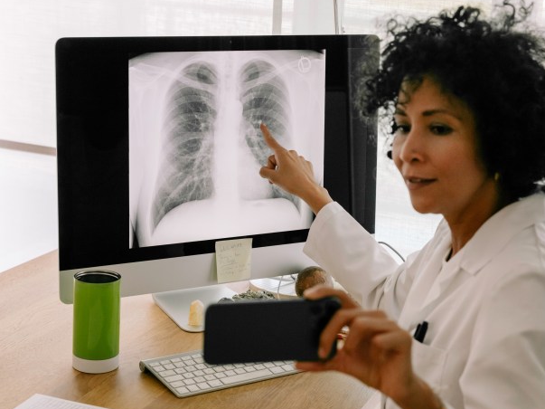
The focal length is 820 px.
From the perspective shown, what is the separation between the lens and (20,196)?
2.78 m

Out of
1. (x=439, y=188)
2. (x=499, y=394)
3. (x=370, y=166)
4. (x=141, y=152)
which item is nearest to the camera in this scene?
(x=499, y=394)

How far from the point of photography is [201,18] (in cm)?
233

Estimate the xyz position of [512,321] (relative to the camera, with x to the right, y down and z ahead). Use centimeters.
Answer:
(27, 13, 93)

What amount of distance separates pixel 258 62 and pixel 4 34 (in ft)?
4.66

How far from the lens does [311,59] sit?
1.56 meters

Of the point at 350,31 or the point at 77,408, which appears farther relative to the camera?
the point at 350,31

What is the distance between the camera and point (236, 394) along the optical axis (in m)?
1.28

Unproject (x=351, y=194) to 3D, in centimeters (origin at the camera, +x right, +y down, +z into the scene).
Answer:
(16, -2, 166)

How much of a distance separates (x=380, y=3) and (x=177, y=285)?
37.3 inches

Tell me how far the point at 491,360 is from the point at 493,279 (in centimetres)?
12

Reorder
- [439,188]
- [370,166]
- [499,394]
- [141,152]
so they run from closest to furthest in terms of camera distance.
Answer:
[499,394] → [439,188] → [141,152] → [370,166]

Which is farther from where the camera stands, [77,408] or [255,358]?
[77,408]

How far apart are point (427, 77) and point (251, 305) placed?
1.36ft

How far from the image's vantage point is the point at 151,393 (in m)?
1.26

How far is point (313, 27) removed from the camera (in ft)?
7.21

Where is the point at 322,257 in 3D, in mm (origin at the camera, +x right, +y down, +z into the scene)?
(91, 97, 1505)

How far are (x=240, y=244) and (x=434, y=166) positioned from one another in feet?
1.83

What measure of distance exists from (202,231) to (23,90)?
1.37 meters

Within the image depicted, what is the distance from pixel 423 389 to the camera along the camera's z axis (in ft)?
3.09

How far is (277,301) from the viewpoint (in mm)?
938

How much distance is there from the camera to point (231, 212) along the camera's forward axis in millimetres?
1531
